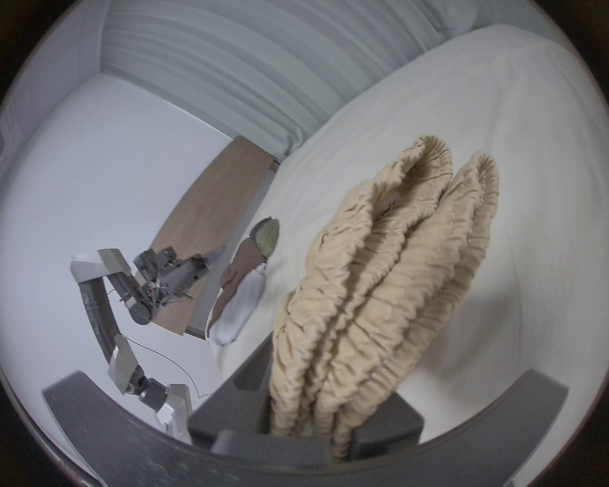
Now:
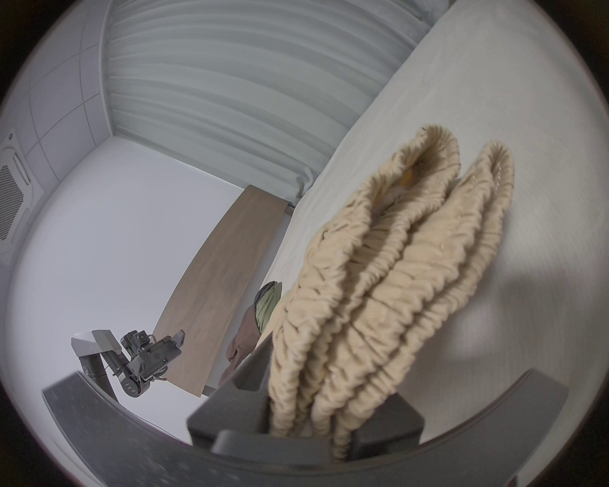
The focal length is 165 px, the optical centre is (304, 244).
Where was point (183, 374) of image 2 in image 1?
[167, 314]
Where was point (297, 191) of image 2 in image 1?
[285, 148]
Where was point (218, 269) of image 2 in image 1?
[204, 212]
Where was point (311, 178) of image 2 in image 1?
[301, 139]
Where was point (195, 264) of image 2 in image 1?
[182, 205]
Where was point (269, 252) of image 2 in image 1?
[252, 201]
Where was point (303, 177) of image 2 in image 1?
[293, 136]
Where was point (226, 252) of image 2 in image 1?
[213, 196]
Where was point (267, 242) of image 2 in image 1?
[252, 192]
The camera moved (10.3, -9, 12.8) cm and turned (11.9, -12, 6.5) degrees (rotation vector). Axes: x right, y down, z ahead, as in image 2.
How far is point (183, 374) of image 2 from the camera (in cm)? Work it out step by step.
Same point in image 1: (167, 314)
Lens distortion: too large to triangulate
Depth ≈ 61.1 cm
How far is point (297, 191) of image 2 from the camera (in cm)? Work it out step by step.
Same point in image 1: (285, 148)
Lens distortion: too large to triangulate
Depth ≈ 125.0 cm
